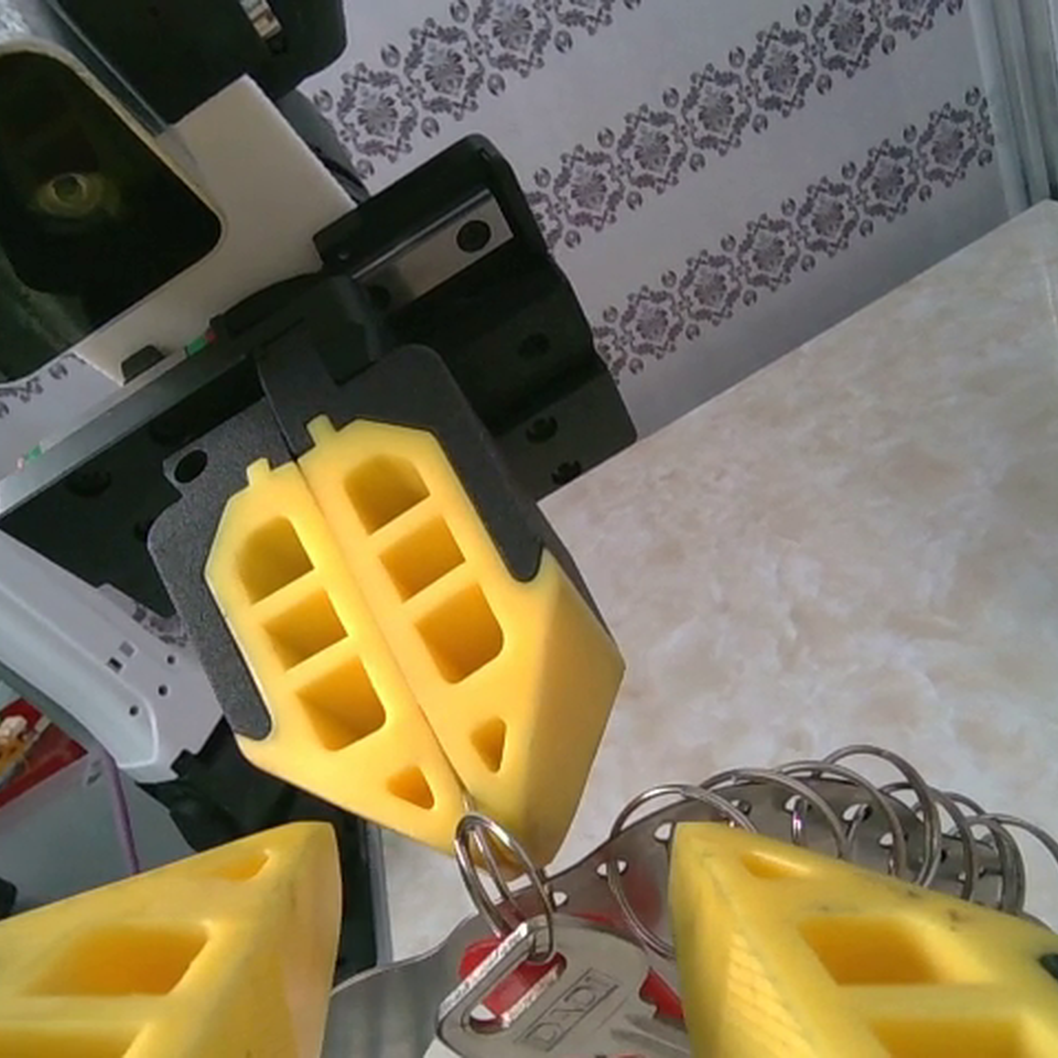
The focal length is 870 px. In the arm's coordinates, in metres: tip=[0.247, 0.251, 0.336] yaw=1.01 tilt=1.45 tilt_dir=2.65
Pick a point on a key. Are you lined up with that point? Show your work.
Key: at (585, 1008)
Going straight down, the gripper lands at: (591, 963)
Gap right in the image ~ -0.004 m
Gap up in the image ~ 0.000 m
Image right, in the arm's axes = (cos(yaw), sin(yaw)) = (cos(1.01), sin(1.01)) = (0.532, 0.847)
Image up, in the arm's axes = (-sin(yaw), cos(yaw)) = (-0.847, 0.532)
Move = gap right * image right + gap up * image up = -0.004 * (0.532, 0.847) + 0.000 * (-0.847, 0.532) = (-0.002, -0.003) m
Target = tip + move = (0.247, 0.251) + (-0.002, -0.003) = (0.245, 0.248) m
Distance to move = sqrt((-0.002)**2 + (-0.003)**2) = 0.004 m
Lined up (within 0.02 m)? 0.004 < 0.02, so yes
